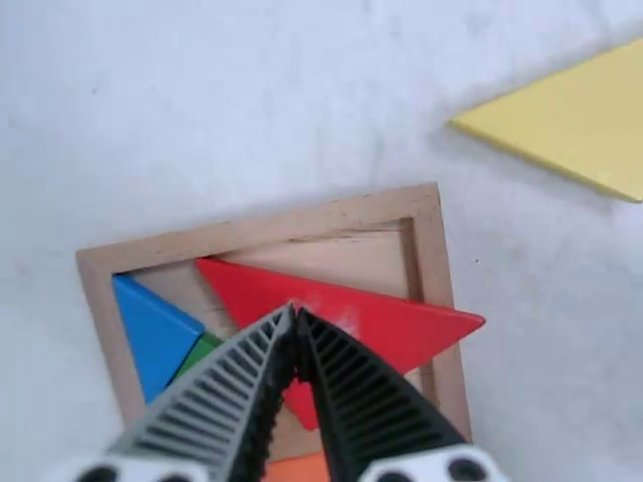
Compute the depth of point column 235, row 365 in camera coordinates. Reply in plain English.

Roughly 9.9 cm.

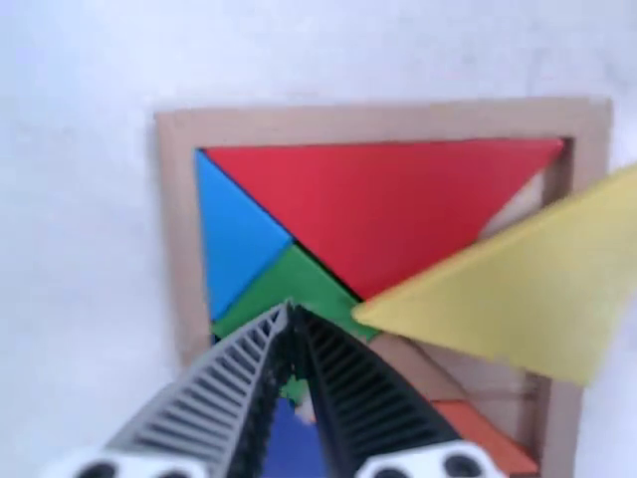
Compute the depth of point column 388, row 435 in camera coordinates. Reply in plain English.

Roughly 8.3 cm.

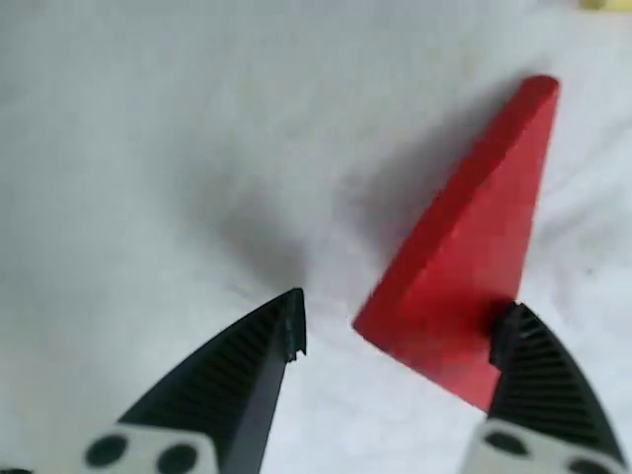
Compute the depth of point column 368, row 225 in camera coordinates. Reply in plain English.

Roughly 11.5 cm.

